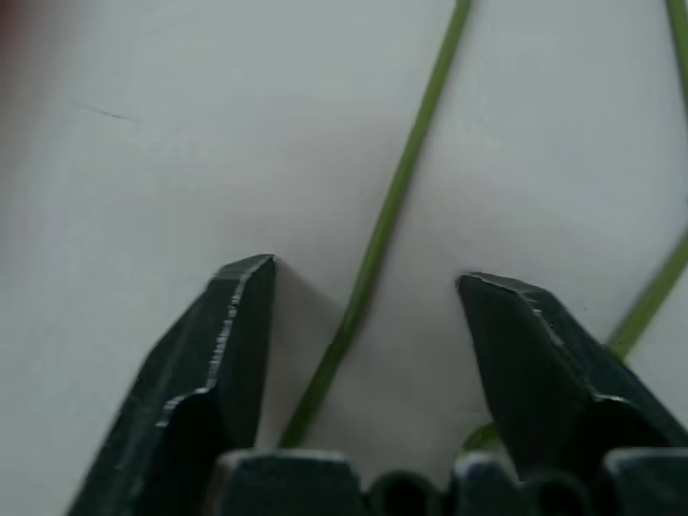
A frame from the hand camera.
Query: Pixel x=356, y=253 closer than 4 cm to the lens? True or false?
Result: False
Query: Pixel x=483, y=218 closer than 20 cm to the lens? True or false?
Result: True
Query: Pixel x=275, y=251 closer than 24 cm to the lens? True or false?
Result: True
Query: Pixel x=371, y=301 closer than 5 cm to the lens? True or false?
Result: False
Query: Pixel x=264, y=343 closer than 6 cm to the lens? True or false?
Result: False
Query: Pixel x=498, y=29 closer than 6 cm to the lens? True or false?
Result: False
